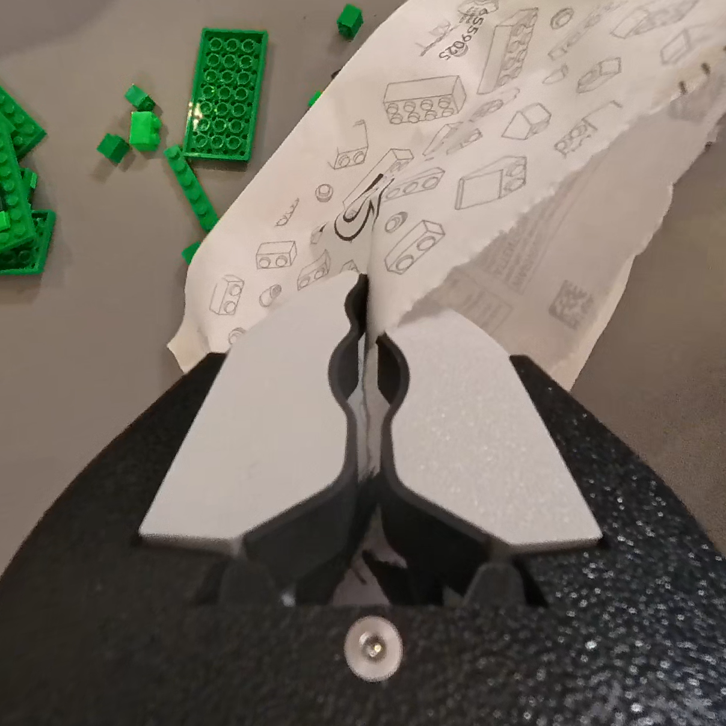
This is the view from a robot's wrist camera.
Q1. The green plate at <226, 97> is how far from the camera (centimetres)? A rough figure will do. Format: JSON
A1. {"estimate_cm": 21}

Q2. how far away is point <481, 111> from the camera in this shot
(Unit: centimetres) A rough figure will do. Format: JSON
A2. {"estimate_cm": 14}

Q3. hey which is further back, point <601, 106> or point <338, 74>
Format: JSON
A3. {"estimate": "point <338, 74>"}

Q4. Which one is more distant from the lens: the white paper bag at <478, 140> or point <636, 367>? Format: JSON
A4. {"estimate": "point <636, 367>"}

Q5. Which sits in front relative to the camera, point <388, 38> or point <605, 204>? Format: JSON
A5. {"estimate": "point <605, 204>"}

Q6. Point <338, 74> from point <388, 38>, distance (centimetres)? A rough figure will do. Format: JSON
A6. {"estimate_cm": 4}

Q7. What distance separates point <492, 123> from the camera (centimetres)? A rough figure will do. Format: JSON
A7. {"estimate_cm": 11}

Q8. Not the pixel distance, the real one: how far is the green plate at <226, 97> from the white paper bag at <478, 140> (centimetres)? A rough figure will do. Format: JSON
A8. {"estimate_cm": 15}

